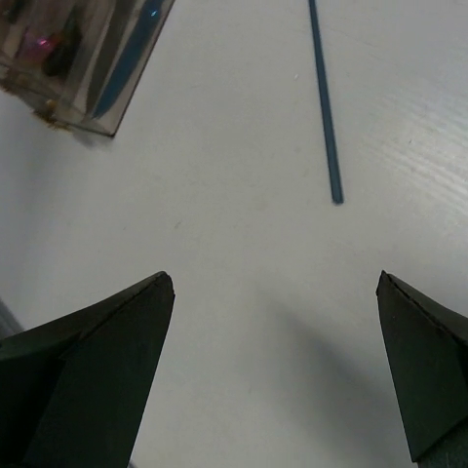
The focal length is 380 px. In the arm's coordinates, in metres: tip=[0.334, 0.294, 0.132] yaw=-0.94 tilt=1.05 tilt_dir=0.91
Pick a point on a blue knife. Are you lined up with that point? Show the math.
Blue knife: at (148, 19)
Going straight down, the gripper lands at: (357, 280)
Error right in the picture ≈ -0.185 m
Error up in the picture ≈ 0.232 m
Picture right, in the arm's axes = (cos(yaw), sin(yaw)) = (cos(-0.94), sin(-0.94)) = (0.590, -0.808)
Picture up, in the arm's axes = (-sin(yaw), cos(yaw)) = (0.808, 0.590)
Move = error right × picture right + error up × picture up = -0.185 × (0.590, -0.808) + 0.232 × (0.808, 0.590) = (0.078, 0.286) m
Target = tip + move = (0.334, 0.294) + (0.078, 0.286) = (0.412, 0.580) m
Length of the move = √(0.078² + 0.286²) = 0.296 m
Lined up (within 0.02 m)? 0.296 ≥ 0.02, so no
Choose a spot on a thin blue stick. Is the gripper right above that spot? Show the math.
Thin blue stick: at (326, 109)
Going straight down, the gripper lands at: (357, 280)
Error right in the picture ≈ -0.019 m
Error up in the picture ≈ 0.118 m
Picture right, in the arm's axes = (cos(yaw), sin(yaw)) = (cos(-0.94), sin(-0.94)) = (0.590, -0.808)
Picture up, in the arm's axes = (-sin(yaw), cos(yaw)) = (0.808, 0.590)
Move = error right × picture right + error up × picture up = -0.019 × (0.590, -0.808) + 0.118 × (0.808, 0.590) = (0.084, 0.085) m
Target = tip + move = (0.334, 0.294) + (0.084, 0.085) = (0.418, 0.379) m
Length of the move = √(0.084² + 0.085²) = 0.120 m
Lined up (within 0.02 m)? 0.120 ≥ 0.02, so no
